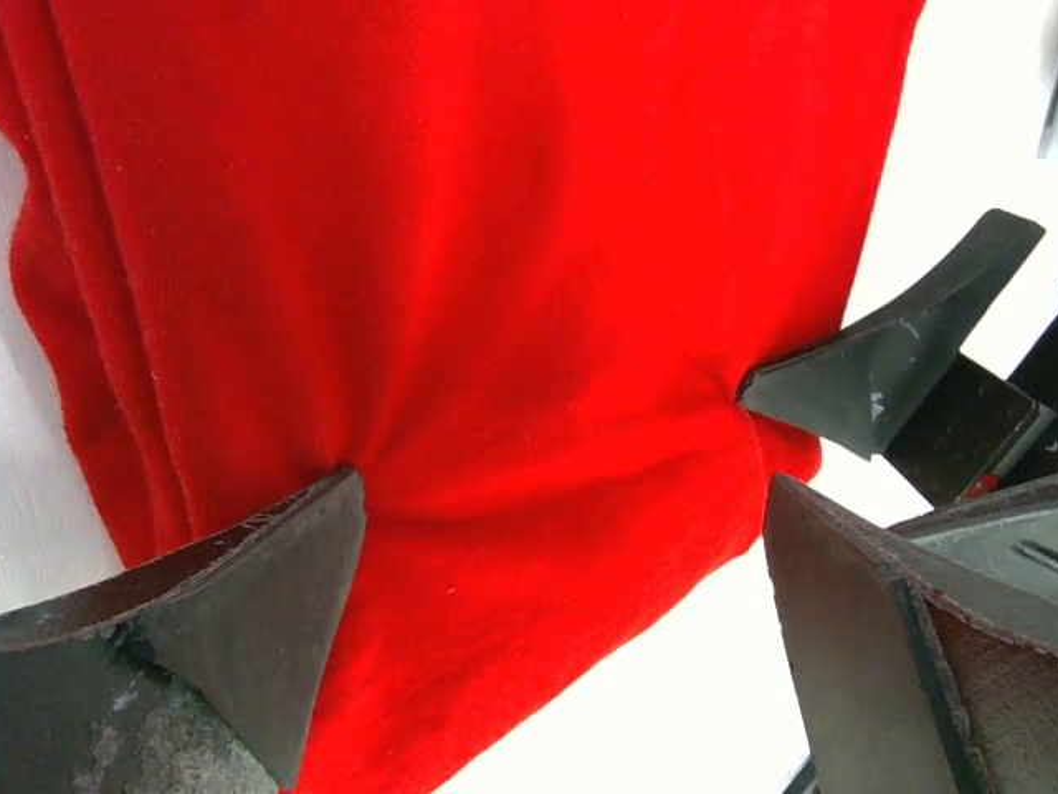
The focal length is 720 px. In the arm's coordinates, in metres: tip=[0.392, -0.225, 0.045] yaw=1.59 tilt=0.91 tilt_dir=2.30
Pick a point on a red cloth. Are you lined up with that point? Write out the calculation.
Red cloth: pixel (430, 239)
Going straight down, the gripper lands at: (500, 459)
Error right in the image ≈ -0.017 m
Error up in the image ≈ 0.050 m
Image right, in the arm's axes = (cos(yaw), sin(yaw)) = (cos(1.59), sin(1.59)) = (-0.019, 1.000)
Image up, in the arm's axes = (-sin(yaw), cos(yaw)) = (-1.000, -0.019)
Move = error right · image right + error up · image up = -0.017 · (-0.019, 1.000) + 0.050 · (-1.000, -0.019) = (-0.050, -0.018) m
Goal = tip + move = (0.392, -0.225) + (-0.050, -0.018) = (0.342, -0.243) m
Length of the move = √((-0.050)² + (-0.018)²) = 0.053 m
Lined up (within 0.02 m)? 0.053 ≥ 0.02, so no
